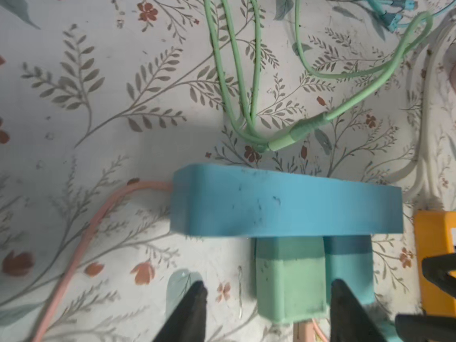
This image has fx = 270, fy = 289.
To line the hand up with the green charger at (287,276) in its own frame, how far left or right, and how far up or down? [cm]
right 1.2, down 4.9

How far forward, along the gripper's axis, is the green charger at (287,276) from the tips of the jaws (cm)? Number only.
4.5

